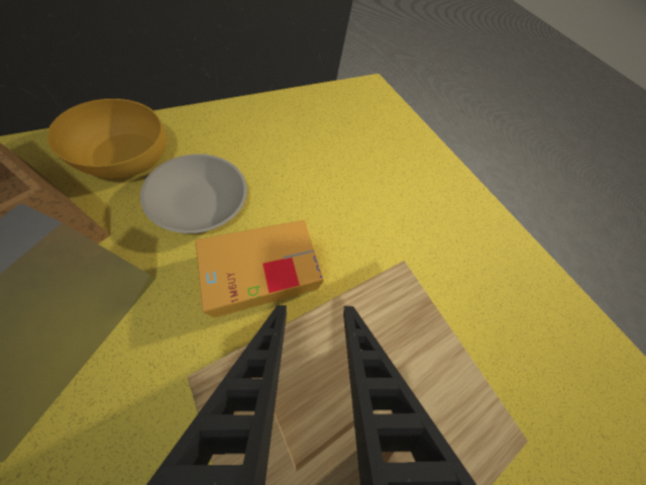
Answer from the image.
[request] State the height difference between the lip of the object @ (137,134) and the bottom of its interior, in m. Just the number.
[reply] 0.030
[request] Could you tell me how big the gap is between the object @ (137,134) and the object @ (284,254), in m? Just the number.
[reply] 0.102
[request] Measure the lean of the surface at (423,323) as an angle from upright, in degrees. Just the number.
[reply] 90
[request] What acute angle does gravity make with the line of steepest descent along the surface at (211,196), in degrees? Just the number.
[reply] 90
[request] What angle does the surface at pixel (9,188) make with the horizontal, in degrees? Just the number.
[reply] 0
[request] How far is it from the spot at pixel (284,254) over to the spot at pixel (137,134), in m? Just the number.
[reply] 0.230
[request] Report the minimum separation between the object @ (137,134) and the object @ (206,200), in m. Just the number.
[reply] 0.006
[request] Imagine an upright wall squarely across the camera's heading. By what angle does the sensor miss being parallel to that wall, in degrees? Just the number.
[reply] 63
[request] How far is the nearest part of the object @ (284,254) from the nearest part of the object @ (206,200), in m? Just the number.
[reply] 0.013
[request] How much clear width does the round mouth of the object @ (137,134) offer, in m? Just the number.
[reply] 0.089
